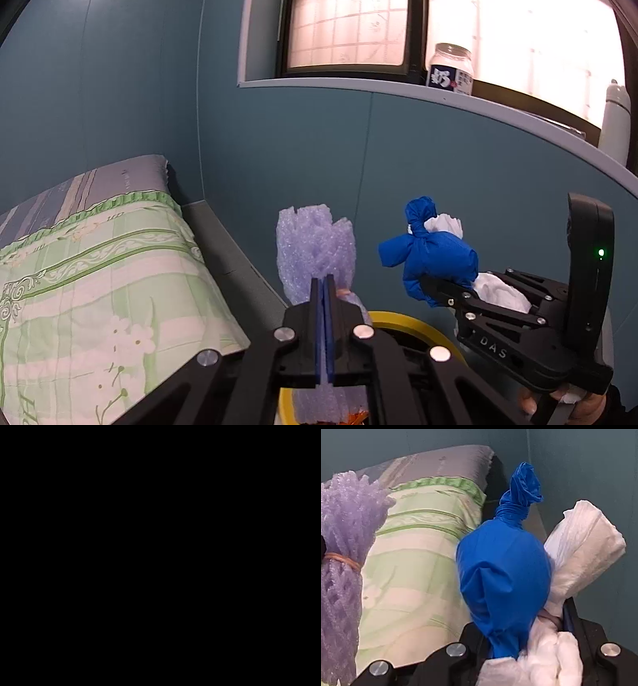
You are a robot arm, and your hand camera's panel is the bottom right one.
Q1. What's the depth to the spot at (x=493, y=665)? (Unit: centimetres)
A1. Depth: 7.6 cm.

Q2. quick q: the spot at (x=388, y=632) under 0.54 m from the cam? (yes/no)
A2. yes

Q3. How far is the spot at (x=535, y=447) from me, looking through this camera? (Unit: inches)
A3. Roughly 54.1 in.

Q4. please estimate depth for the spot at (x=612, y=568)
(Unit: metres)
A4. 0.515 m, roughly.

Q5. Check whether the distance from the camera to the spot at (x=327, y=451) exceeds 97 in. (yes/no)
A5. no

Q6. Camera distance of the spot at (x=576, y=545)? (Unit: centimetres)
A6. That's 10.3 cm.

